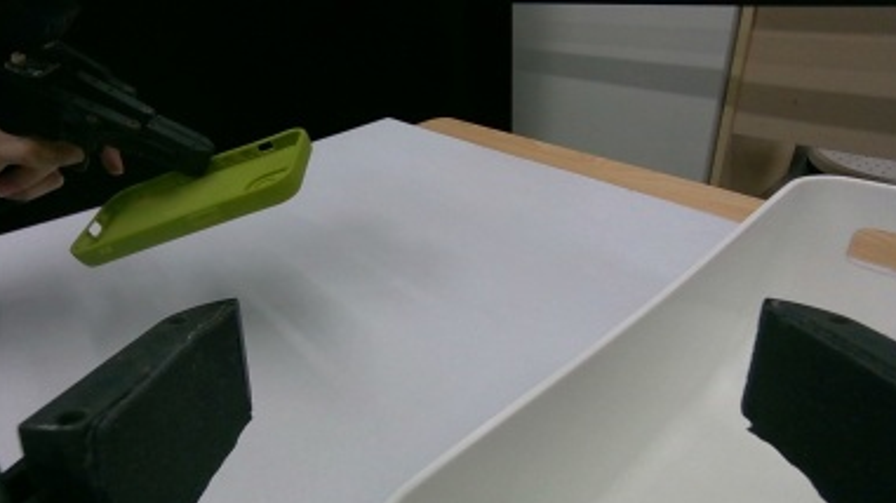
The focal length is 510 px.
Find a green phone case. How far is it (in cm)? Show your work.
Location: (177, 205)
Edges: (79, 237), (310, 157)
Span in pixels = √((310 − 79)² + (237 − 157)²) = 244 px
Real span ≈ 15.7 cm
Distance = focal length × real span ÷ span in pixels = 510 × 15.7 ÷ 244 = 32.8 cm
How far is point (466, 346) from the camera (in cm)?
31.2
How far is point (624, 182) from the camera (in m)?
0.528
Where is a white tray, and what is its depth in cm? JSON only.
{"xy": [619, 471], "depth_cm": 22.1}
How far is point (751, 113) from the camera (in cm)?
133.3
